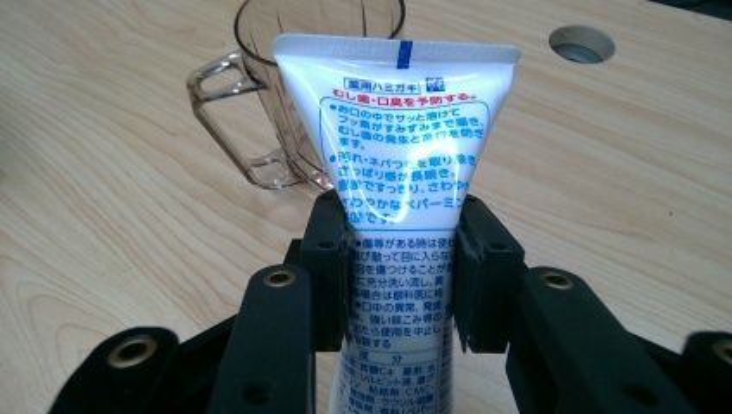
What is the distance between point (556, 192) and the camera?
0.227 m

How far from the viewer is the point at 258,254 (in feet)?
0.715

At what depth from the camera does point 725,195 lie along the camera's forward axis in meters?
0.219

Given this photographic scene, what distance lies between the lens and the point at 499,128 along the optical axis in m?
0.257

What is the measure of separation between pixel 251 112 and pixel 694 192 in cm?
29.4

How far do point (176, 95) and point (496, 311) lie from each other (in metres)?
0.302

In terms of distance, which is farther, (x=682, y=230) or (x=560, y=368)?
(x=682, y=230)

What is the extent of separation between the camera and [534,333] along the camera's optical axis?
0.064 metres

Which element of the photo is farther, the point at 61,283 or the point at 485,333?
the point at 61,283

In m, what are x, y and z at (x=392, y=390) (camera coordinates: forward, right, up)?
(0.088, 0.006, -0.043)

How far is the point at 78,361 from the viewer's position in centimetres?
19.3

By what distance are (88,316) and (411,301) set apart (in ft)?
0.673

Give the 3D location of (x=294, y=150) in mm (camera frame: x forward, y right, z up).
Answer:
(204, -38, 30)

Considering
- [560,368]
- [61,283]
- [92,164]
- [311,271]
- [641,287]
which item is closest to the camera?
[560,368]

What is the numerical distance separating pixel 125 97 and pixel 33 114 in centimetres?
7.2

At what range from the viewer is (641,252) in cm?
20.4

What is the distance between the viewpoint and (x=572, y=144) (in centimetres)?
24.6
